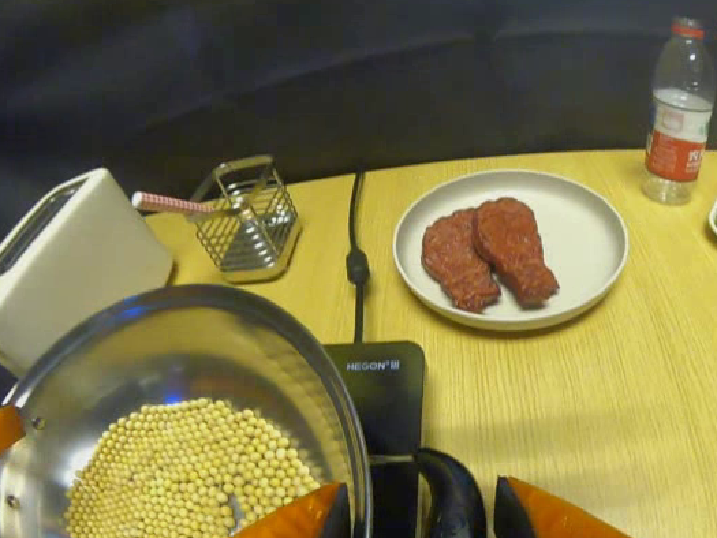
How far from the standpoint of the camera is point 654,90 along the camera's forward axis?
31.8 centimetres

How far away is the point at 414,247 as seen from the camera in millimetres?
399

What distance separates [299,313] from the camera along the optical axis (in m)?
0.393

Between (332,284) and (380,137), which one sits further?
(380,137)

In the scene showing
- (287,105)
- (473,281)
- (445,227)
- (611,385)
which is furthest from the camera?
(287,105)

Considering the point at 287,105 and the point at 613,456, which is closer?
the point at 613,456

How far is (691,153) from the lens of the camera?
1.057 feet

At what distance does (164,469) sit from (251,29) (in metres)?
0.486

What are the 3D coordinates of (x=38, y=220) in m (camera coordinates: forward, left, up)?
(0.352, 0.321, 0.063)

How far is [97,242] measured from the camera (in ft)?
1.141

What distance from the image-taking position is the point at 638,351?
0.890 ft

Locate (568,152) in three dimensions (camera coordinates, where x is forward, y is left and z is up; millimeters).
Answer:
(489, -257, 173)

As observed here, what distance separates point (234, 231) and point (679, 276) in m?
0.433

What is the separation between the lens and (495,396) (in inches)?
11.20

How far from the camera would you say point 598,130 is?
0.463m

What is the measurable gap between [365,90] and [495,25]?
172 millimetres

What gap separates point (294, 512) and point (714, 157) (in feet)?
2.016

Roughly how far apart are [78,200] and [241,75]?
0.252 meters

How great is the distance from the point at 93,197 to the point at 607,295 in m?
0.461

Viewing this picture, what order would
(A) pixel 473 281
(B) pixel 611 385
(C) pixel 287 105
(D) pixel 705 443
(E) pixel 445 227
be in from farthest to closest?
(C) pixel 287 105 > (E) pixel 445 227 > (A) pixel 473 281 > (B) pixel 611 385 > (D) pixel 705 443

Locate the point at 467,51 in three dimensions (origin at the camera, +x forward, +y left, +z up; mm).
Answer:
(429, -113, 282)

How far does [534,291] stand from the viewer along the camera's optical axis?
31.6 cm

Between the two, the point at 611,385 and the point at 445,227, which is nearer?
the point at 611,385
